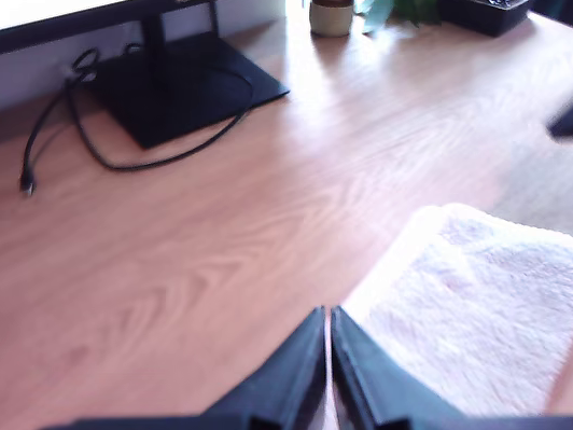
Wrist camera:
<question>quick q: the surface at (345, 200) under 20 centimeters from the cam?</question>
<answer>no</answer>
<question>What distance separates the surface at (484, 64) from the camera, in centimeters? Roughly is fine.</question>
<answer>Depth: 62 centimeters.</answer>
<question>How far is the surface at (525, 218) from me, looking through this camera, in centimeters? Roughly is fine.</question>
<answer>Somewhere near 42 centimeters.</answer>
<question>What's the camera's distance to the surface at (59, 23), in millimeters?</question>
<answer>Estimated at 405 millimeters.</answer>
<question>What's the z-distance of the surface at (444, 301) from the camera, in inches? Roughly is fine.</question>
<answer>Around 14 inches.</answer>
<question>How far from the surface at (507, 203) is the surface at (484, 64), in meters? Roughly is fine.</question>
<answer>That's roughly 0.26 meters.</answer>
